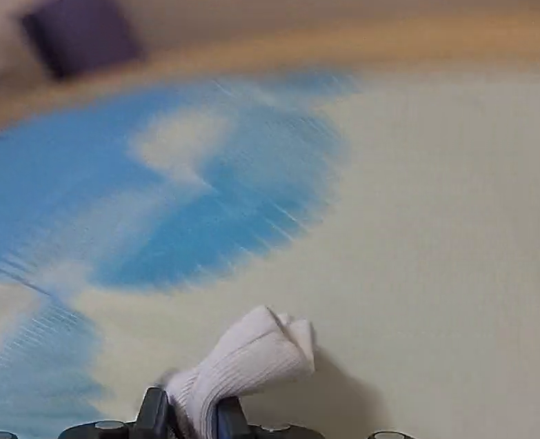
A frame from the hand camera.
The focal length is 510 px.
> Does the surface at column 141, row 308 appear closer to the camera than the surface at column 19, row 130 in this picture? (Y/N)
Y
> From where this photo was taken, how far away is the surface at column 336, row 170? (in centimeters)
It's about 41.5 centimeters away.
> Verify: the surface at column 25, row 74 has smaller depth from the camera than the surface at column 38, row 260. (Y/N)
N
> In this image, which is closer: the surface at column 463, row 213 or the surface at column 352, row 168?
Closer: the surface at column 463, row 213
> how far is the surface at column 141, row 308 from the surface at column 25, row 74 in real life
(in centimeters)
approx 116.9 centimeters
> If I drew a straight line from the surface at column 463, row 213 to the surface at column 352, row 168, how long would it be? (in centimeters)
Looks like 11.1 centimeters.
